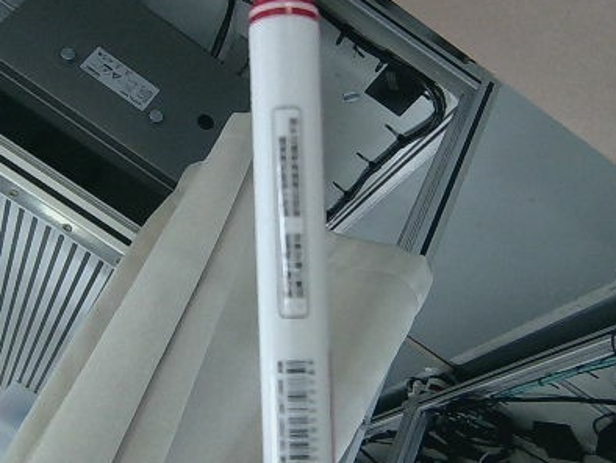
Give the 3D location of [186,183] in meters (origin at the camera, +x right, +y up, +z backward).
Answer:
(-0.170, 0.067, -1.005)

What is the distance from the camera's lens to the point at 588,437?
217.4cm

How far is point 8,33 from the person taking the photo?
4.083 feet

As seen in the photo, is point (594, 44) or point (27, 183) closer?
point (594, 44)

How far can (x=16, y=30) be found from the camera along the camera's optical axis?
49.32 inches

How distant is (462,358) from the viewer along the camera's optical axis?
2356 millimetres

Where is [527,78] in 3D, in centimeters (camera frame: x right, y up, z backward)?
(12.9, 9.0, -43.7)

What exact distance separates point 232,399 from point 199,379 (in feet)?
0.165

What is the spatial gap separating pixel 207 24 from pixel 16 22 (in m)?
0.415

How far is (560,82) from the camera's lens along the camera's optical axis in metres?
0.430

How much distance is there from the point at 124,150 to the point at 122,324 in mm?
534

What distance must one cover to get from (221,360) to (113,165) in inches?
21.52

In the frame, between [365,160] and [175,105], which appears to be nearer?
[175,105]

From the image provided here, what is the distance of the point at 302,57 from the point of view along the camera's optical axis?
0.138 metres

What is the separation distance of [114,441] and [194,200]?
1.020ft

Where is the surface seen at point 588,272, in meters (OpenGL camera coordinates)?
(0.688, -0.101, -1.851)

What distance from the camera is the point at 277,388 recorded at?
0.457ft

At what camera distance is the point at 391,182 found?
1667 millimetres

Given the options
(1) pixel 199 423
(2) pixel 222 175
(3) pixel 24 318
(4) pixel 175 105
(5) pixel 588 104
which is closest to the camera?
(5) pixel 588 104

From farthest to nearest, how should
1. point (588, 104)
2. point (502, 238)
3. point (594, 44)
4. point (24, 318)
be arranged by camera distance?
point (502, 238), point (24, 318), point (588, 104), point (594, 44)

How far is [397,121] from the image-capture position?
5.036 ft

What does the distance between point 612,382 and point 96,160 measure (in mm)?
1427

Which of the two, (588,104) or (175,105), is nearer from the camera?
(588,104)
